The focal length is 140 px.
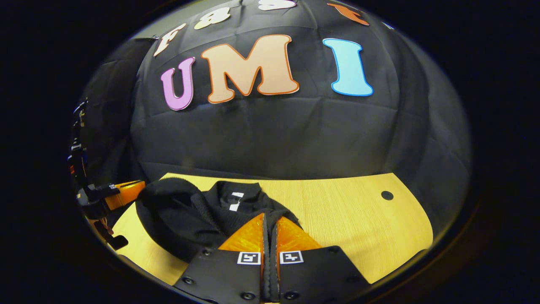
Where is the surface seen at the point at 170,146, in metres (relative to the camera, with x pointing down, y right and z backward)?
(-0.118, -0.538, -0.635)

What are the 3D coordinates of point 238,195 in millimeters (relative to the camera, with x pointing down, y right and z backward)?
(102, -83, -405)

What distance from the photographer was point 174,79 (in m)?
0.436

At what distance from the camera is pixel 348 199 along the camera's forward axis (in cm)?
35.9

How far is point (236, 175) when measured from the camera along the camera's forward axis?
632mm

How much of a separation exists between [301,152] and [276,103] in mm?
220

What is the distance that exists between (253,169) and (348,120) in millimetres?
438

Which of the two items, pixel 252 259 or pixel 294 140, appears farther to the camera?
pixel 294 140

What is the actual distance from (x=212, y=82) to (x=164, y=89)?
0.332 m

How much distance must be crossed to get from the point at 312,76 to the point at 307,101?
10.8 cm

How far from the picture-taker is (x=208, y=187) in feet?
1.576

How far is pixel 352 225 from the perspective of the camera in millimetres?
266

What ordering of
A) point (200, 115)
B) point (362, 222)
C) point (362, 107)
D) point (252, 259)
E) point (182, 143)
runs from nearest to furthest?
point (252, 259) → point (362, 222) → point (362, 107) → point (200, 115) → point (182, 143)

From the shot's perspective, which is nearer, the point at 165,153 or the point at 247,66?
the point at 247,66

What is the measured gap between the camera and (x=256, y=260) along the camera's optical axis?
2.42 inches

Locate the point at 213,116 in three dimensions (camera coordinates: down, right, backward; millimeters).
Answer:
(-226, -218, -510)

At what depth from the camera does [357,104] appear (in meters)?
0.360

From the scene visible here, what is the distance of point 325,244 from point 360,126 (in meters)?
0.436

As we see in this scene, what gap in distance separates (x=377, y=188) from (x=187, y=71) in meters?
0.941

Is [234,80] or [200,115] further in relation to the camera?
[200,115]

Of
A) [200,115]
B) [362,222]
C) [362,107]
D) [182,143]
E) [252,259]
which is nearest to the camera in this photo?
[252,259]

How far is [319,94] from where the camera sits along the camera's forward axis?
387mm

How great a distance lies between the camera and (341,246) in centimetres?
22.2
